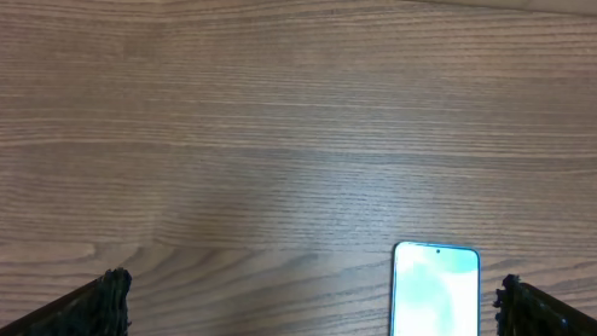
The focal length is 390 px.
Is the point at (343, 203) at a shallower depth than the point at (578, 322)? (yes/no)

No

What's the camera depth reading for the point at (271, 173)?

0.356 metres or so.

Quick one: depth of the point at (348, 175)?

Estimated at 0.357 metres.

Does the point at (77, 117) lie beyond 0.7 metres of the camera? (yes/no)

No

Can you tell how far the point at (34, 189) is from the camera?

Maybe 0.349 metres.

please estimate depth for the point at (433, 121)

It's roughly 0.370 metres from the lens.

